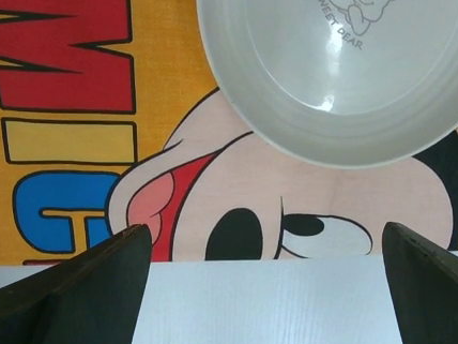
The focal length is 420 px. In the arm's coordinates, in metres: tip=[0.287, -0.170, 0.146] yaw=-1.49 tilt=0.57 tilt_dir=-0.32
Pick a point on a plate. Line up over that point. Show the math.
Plate: at (357, 39)
Going straight down, the gripper lands at: (217, 142)
Gap right in the picture ≈ 0.088 m
Gap up in the picture ≈ 0.061 m
Picture right, in the arm's axes = (cos(yaw), sin(yaw)) = (cos(-1.49), sin(-1.49)) = (0.081, -0.997)
Picture up, in the arm's axes = (-sin(yaw), cos(yaw)) = (0.997, 0.081)
Move = gap right × picture right + gap up × picture up = 0.088 × (0.081, -0.997) + 0.061 × (0.997, 0.081) = (0.068, -0.083) m
Goal = tip + move = (0.287, -0.170) + (0.068, -0.083) = (0.355, -0.253) m
Distance to move = √(0.068² + (-0.083)²) = 0.107 m
Already lined up (within 0.02 m)? 0.107 ≥ 0.02, so no
